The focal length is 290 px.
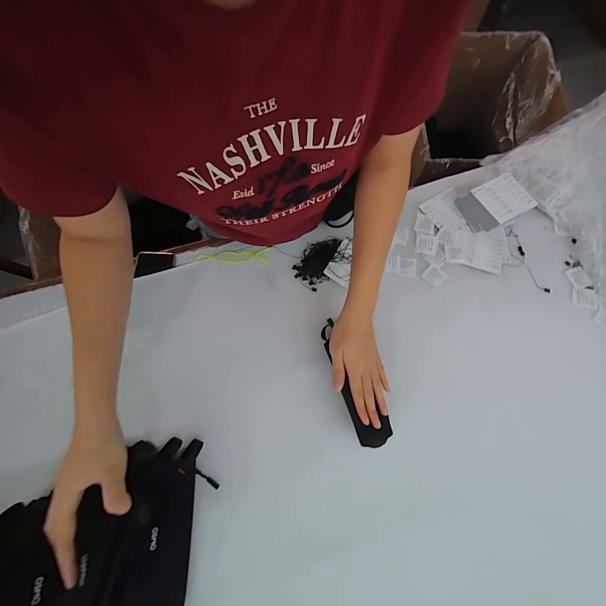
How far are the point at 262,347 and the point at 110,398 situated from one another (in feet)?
1.036

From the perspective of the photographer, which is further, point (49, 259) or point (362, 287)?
point (49, 259)

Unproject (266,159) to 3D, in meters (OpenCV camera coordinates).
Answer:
(-0.034, -0.135, 0.272)

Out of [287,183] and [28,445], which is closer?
[287,183]

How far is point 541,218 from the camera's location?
0.608 m

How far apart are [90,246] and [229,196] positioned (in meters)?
0.203

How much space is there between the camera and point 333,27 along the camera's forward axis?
0.198 metres

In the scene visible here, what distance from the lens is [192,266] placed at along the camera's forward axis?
1.892ft

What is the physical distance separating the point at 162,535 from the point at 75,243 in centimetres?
42.7

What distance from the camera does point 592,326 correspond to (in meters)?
0.541

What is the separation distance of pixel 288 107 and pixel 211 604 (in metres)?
0.687

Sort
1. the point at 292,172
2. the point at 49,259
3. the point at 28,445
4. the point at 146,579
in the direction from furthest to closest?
1. the point at 49,259
2. the point at 28,445
3. the point at 146,579
4. the point at 292,172

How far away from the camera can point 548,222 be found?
605 millimetres

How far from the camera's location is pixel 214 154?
245 mm

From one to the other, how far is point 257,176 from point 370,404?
1.129 feet

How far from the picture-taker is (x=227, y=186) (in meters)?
0.274

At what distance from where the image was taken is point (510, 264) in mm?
579

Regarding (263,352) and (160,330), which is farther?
(263,352)

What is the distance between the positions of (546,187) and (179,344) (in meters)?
0.798

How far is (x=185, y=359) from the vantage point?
54.2cm

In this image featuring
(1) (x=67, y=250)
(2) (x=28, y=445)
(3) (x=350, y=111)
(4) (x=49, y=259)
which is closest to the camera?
(3) (x=350, y=111)

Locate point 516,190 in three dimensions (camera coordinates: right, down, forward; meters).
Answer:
(0.429, -0.226, 0.579)

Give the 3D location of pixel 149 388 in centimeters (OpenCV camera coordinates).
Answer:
(-26.5, 14.7, 49.8)
